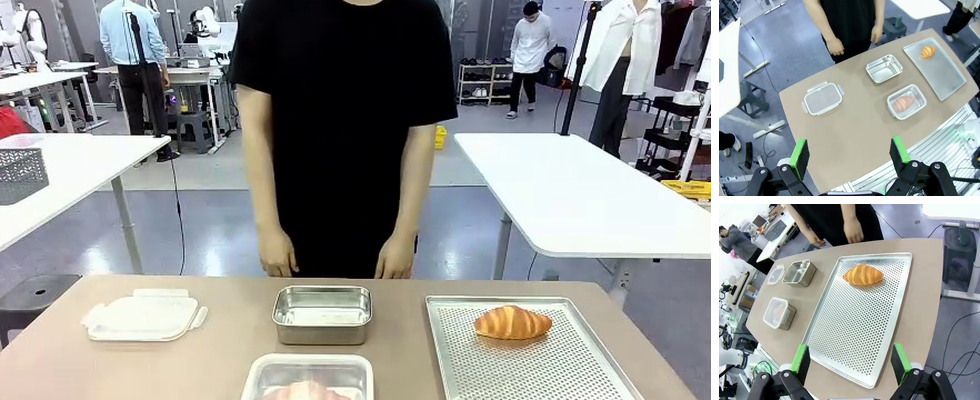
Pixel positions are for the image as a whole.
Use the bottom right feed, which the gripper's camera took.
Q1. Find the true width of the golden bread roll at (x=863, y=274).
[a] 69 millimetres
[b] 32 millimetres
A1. [a] 69 millimetres

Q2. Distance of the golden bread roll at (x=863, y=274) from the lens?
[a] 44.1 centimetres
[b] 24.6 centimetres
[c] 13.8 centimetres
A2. [a] 44.1 centimetres

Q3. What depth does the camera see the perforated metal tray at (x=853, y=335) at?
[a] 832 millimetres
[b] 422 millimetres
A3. [b] 422 millimetres

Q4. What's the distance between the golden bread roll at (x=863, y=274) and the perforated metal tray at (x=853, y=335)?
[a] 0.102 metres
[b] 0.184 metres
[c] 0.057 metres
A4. [b] 0.184 metres

